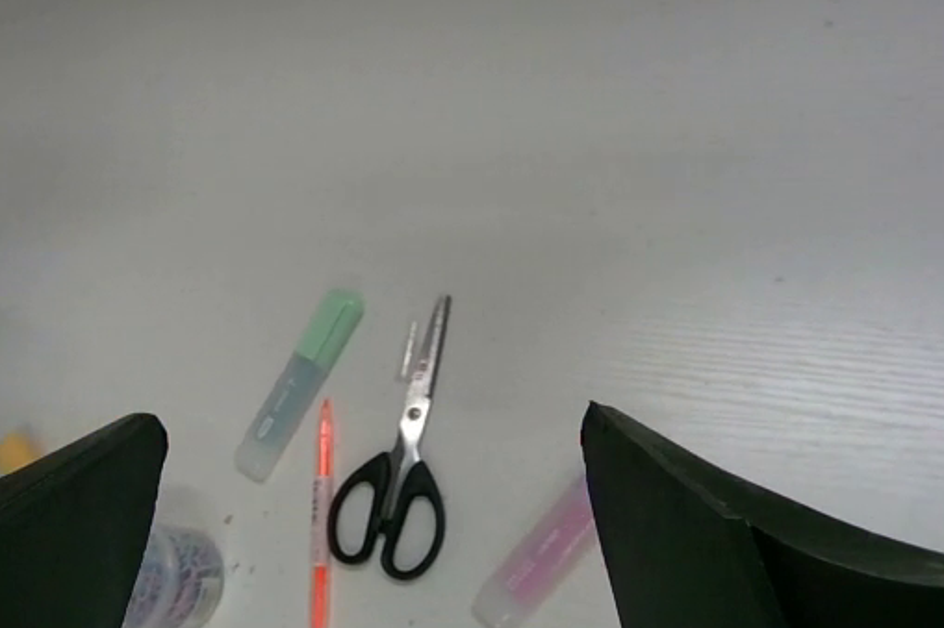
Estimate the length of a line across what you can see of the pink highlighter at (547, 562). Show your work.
Real size ≈ 2.5 cm
Opposite edges: (523, 541), (563, 577)
Size in pixels = √((563 − 523)² + (577 − 541)²) = 54 px
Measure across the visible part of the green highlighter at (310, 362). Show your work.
Real size ≈ 12.3 cm
Opposite edges: (246, 475), (351, 292)
Size in pixels = √((351 − 246)² + (475 − 292)²) = 211 px
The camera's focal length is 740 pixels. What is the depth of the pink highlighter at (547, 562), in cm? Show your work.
Depth = focal length × real size / size in pixels = 740 × 2.5 / 54 = 34.3 cm
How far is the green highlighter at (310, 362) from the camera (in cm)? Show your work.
Depth = focal length × real size / size in pixels = 740 × 12.3 / 211 = 43.1 cm
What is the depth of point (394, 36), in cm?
50.0
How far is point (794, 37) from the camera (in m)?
0.401
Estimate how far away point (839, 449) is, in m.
0.330
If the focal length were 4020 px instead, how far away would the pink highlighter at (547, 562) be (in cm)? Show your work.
Depth = focal length × real size / size in pixels = 4020 × 2.5 / 54 = 186.1 cm
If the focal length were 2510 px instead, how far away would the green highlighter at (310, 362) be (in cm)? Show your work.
Depth = focal length × real size / size in pixels = 2510 × 12.3 / 211 = 146.3 cm
